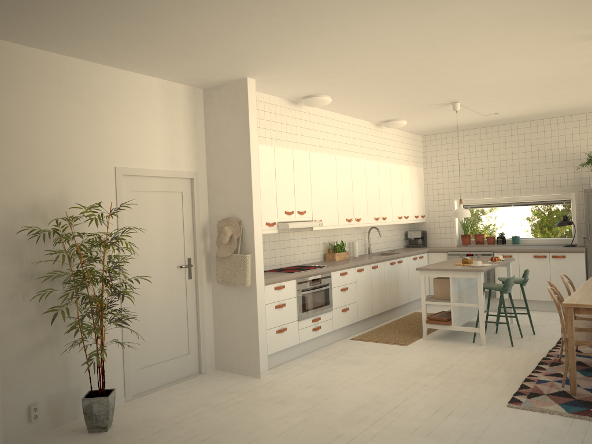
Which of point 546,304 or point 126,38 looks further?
point 546,304

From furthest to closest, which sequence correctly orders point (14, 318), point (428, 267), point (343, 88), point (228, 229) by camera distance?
point (428, 267) > point (343, 88) > point (228, 229) > point (14, 318)

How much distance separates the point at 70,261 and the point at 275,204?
2.53 metres

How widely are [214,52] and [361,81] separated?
5.65ft

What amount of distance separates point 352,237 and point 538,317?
9.21 feet

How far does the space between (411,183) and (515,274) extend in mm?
2190

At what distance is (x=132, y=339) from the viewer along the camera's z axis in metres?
4.53

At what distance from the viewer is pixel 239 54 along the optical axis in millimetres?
4247

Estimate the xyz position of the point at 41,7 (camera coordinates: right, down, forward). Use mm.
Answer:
(-1592, -1315, 3204)

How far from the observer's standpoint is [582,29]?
404 cm

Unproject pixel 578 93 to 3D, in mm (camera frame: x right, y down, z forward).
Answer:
(3462, -1527, 6271)

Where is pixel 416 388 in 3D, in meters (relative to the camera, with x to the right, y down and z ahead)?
(1.04, 1.47, 4.43)

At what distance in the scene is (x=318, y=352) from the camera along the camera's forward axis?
19.0ft

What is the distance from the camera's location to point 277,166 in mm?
5710

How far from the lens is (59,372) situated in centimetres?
396

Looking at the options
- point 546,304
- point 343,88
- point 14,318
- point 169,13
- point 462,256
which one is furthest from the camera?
point 462,256

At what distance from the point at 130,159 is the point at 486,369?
3839 mm

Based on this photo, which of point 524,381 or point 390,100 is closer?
point 524,381

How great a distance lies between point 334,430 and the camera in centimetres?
363

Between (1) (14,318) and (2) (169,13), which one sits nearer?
(2) (169,13)

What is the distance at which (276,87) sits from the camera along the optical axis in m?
5.34

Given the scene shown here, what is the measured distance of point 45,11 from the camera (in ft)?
10.7

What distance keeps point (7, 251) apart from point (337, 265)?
3.62 metres
